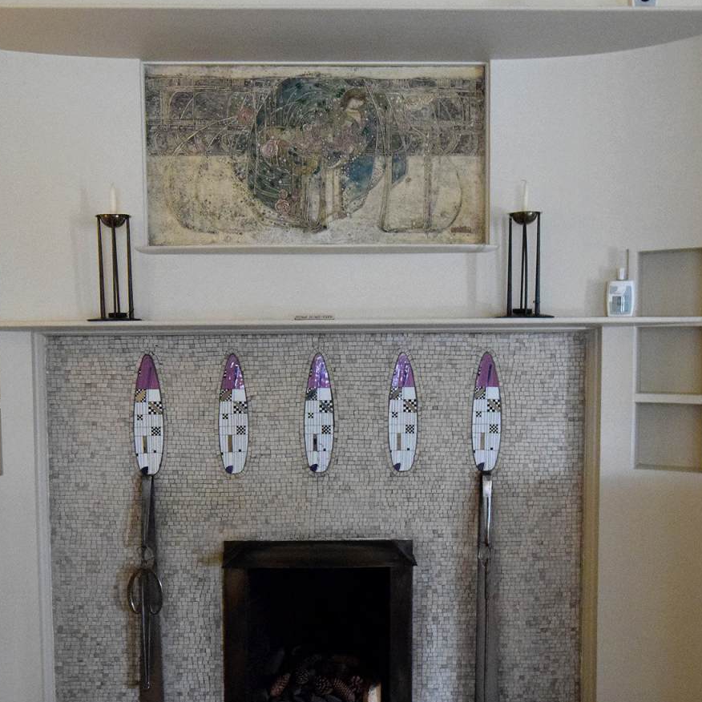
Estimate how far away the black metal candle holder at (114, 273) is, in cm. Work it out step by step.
Endpoints: (114, 212), (114, 321)
Physical size ≈ 34.7 cm
Size in pixels = 321 - 212 = 109 px
Focal length ≈ 750 px
Depth = focal length * physical size / size in pixels = 750 * 34.7 / 109 = 238.8 cm
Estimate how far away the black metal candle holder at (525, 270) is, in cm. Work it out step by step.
Endpoints: (528, 210), (527, 318)
Physical size ≈ 34.9 cm
Size in pixels = sqrt((528 - 527)^2 + (318 - 210)^2) = 108 px
Depth = focal length * physical size / size in pixels = 750 * 34.9 / 108 = 242.4 cm
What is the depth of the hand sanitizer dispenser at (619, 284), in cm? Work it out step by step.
Endpoints: (622, 251), (622, 317)
Physical size ≈ 21.2 cm
Size in pixels = 317 - 251 = 66 px
Depth = focal length * physical size / size in pixels = 750 * 21.2 / 66 = 240.9 cm
